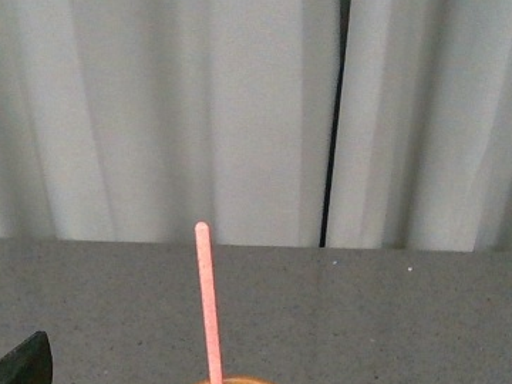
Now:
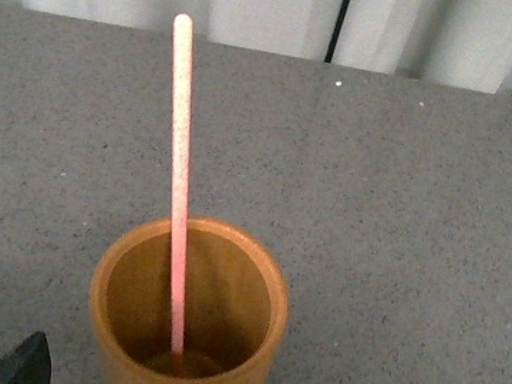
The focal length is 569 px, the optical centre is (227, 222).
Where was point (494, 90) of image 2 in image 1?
[471, 248]
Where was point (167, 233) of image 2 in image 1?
out of view
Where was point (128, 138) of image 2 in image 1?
[159, 334]
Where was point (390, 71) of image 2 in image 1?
[377, 246]
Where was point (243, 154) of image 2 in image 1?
[262, 333]
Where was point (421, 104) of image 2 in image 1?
[410, 269]
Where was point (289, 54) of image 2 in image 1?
[288, 245]
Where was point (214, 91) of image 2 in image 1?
[228, 284]
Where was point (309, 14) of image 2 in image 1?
[298, 210]
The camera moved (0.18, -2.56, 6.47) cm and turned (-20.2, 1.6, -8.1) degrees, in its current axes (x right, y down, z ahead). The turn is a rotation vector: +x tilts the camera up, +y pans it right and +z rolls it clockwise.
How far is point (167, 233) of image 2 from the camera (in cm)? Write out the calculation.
Same point in image 1: out of view, so can't triangulate
Estimated depth: about 24.7 cm
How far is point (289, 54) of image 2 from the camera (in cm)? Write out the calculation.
Same point in image 1: (288, 245)
Lens distortion: small
With the camera's turn undone = (288, 245) rotated by (20.2, -1.6, 8.1) degrees = (285, 47)
Shift in y = 47 - 54 = -7 px, too small to triangulate
Estimated depth: about 56.5 cm
